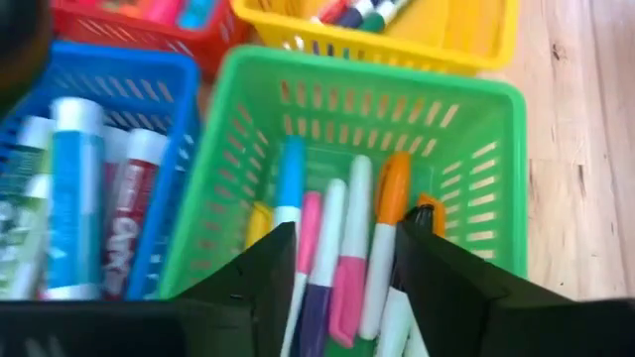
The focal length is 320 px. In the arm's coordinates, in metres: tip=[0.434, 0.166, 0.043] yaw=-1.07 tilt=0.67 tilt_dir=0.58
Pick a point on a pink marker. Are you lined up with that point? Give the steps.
Pink marker: pixel (347, 298)
Spot straight below the gripper: (348, 249)
Offset right in the image: about -0.001 m
Offset up in the image: about -0.021 m
Image right, in the arm's axes = (cos(yaw), sin(yaw)) = (cos(-1.07), sin(-1.07)) = (0.480, -0.877)
Image up, in the arm's axes = (-sin(yaw), cos(yaw)) = (0.877, 0.480)
Move = offset right * image right + offset up * image up = -0.001 * (0.480, -0.877) + (-0.021) * (0.877, 0.480) = (-0.019, -0.009) m
New position = tip + move = (0.434, 0.166) + (-0.019, -0.009) = (0.415, 0.157) m
Length of the move = sqrt((-0.019)^2 + (-0.009)^2) = 0.021 m
Lined up (within 0.02 m)? 0.021 >= 0.02, so no
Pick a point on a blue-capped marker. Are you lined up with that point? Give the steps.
Blue-capped marker: pixel (290, 187)
Spot straight below the gripper: (348, 249)
Offset right in the image: about -0.026 m
Offset up in the image: about 0.028 m
Image right, in the arm's axes = (cos(yaw), sin(yaw)) = (cos(-1.07), sin(-1.07)) = (0.480, -0.877)
Image up, in the arm's axes = (-sin(yaw), cos(yaw)) = (0.877, 0.480)
Move = offset right * image right + offset up * image up = -0.026 * (0.480, -0.877) + 0.028 * (0.877, 0.480) = (0.012, 0.036) m
New position = tip + move = (0.434, 0.166) + (0.012, 0.036) = (0.446, 0.202) m
Length of the move = sqrt(0.012^2 + 0.036^2) = 0.038 m
Lined up (within 0.02 m)? 0.038 >= 0.02, so no
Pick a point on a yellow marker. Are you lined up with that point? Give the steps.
Yellow marker: pixel (261, 219)
Spot straight below the gripper: (348, 249)
Offset right in the image: about -0.039 m
Offset up in the image: about 0.014 m
Image right, in the arm's axes = (cos(yaw), sin(yaw)) = (cos(-1.07), sin(-1.07)) = (0.480, -0.877)
Image up, in the arm's axes = (-sin(yaw), cos(yaw)) = (0.877, 0.480)
Move = offset right * image right + offset up * image up = -0.039 * (0.480, -0.877) + 0.014 * (0.877, 0.480) = (-0.006, 0.041) m
New position = tip + move = (0.434, 0.166) + (-0.006, 0.041) = (0.428, 0.207) m
Length of the move = sqrt((-0.006)^2 + 0.041^2) = 0.041 m
Lined up (within 0.02 m)? 0.041 >= 0.02, so no
